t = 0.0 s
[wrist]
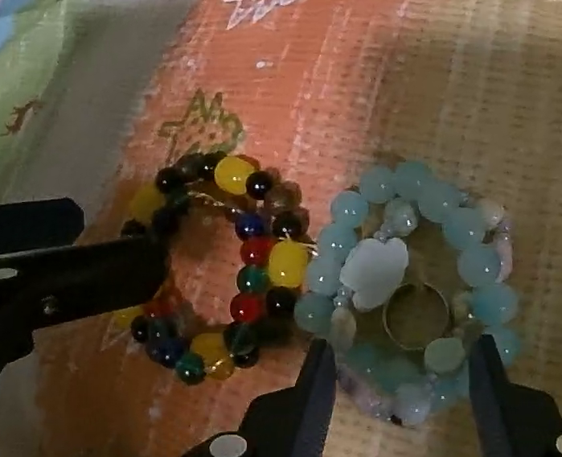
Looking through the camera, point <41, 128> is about 240 mm away.
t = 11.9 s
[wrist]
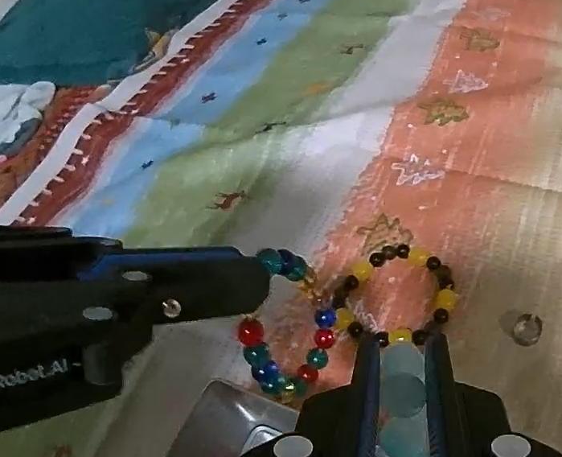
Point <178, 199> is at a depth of 440 mm.
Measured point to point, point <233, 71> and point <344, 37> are 137 mm apart.
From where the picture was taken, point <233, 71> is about 573 mm away.
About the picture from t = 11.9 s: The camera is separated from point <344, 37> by 550 mm.
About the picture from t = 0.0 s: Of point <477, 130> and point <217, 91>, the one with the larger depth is point <217, 91>.
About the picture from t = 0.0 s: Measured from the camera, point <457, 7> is 159 mm away.
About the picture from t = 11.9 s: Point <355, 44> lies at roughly 534 mm from the camera.
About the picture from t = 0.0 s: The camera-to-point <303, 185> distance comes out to 160 mm.
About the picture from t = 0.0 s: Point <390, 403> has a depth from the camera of 119 mm.
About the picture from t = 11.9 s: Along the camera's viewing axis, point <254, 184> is 426 mm out.
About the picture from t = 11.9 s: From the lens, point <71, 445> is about 296 mm away.
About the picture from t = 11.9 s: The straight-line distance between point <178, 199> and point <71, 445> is 229 mm.
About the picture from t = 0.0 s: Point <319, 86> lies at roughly 171 mm from the camera.
